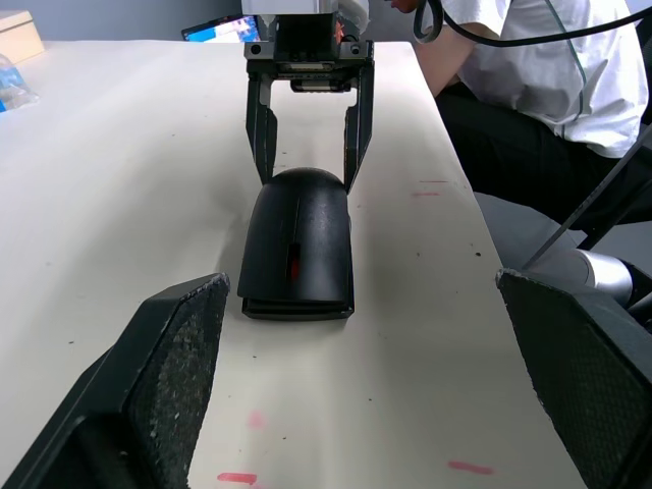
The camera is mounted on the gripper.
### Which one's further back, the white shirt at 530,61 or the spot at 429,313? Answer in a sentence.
Looking at the white shirt at 530,61 and the spot at 429,313, the one further back is the white shirt at 530,61.

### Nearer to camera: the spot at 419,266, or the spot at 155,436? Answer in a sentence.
Of the spot at 155,436 and the spot at 419,266, the one nearer the lens is the spot at 155,436.

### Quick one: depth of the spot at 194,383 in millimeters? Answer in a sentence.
Measured from the camera, the spot at 194,383 is 78 millimeters away.

